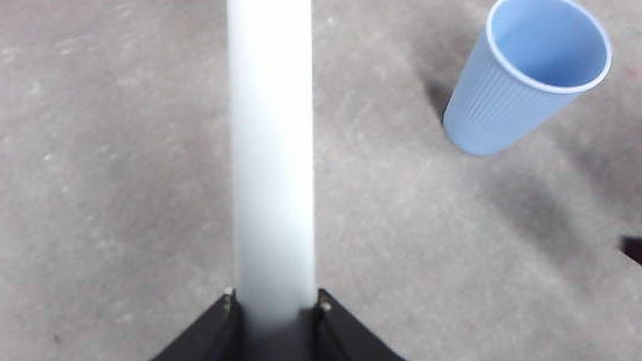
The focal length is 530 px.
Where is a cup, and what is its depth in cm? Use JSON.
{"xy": [542, 50], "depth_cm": 38.8}
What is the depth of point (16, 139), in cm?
40.6
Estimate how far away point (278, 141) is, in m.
0.115
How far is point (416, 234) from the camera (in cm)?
40.1
